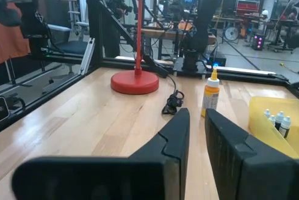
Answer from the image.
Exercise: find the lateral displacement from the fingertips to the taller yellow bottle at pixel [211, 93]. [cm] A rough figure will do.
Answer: right: 6
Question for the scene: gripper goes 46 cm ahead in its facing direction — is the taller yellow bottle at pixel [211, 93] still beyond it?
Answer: No
